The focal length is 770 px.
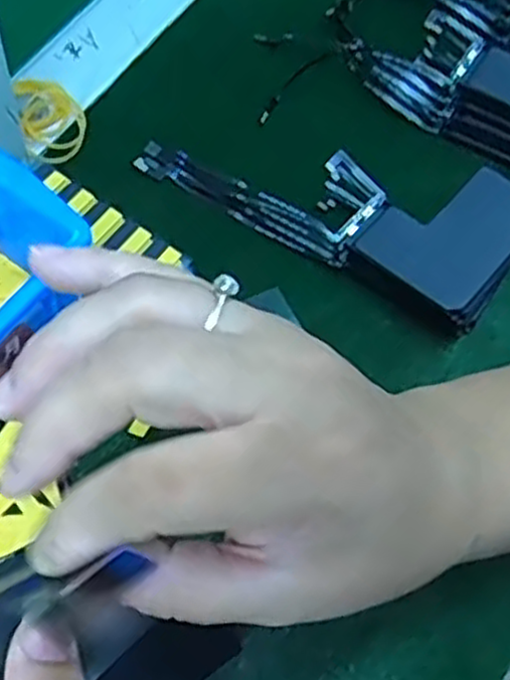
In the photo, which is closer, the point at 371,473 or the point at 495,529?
the point at 371,473

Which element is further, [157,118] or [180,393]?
[157,118]

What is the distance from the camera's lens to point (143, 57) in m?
0.426

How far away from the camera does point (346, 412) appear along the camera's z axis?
17.1 centimetres

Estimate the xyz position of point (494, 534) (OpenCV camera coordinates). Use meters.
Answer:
(0.066, 0.055, 0.214)

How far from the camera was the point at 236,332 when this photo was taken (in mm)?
180

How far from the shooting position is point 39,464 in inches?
6.74

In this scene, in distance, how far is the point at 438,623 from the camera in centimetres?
29.1

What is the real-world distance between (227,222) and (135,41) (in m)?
0.123

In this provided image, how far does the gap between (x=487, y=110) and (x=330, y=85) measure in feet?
0.255

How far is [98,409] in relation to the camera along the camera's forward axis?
6.45 inches

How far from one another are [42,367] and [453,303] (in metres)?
0.202

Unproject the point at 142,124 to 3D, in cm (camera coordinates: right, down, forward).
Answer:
(-5.7, -10.6, 40.0)

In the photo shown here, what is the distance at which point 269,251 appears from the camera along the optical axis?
36.7 cm

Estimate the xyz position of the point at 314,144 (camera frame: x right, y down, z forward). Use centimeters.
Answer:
(2.9, -9.6, 40.5)

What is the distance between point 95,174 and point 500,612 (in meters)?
0.268

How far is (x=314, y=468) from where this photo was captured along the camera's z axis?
15.9cm

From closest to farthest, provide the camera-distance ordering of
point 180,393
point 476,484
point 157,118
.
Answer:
point 180,393
point 476,484
point 157,118

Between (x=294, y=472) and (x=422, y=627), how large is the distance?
16.6cm

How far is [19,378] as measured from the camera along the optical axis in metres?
0.180

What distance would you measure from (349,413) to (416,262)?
0.182m

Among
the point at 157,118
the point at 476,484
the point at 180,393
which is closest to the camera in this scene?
the point at 180,393
